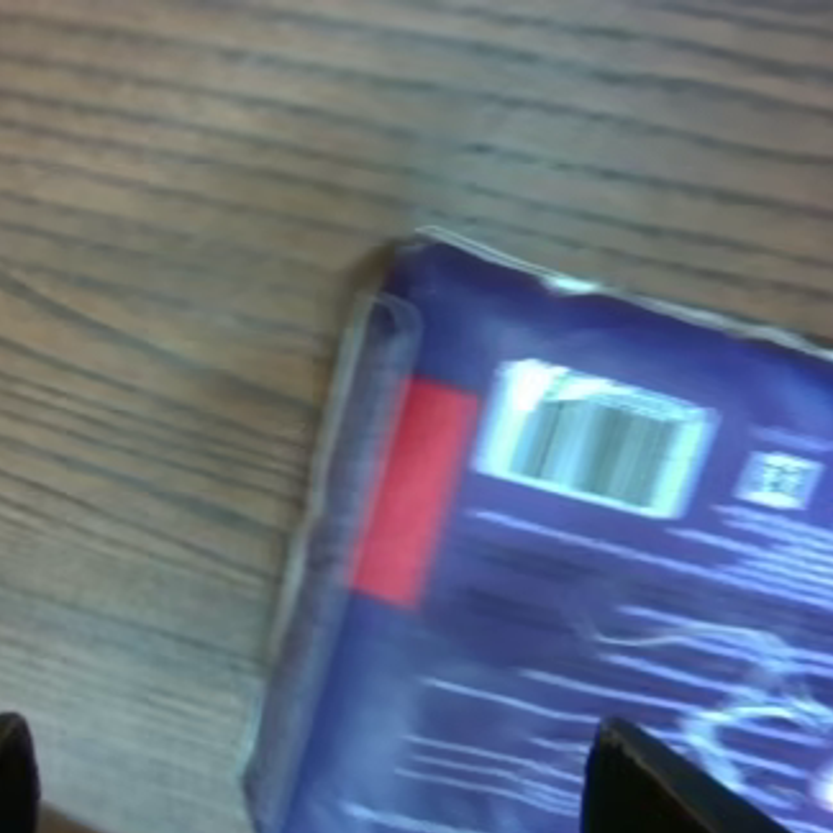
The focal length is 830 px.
Input: With the camera held level facing north, which way from centre lies the barcode, east or west?
Output: east
Input: If this image were displayed mirrored, would the barcode show up on the left or right half?
Output: left
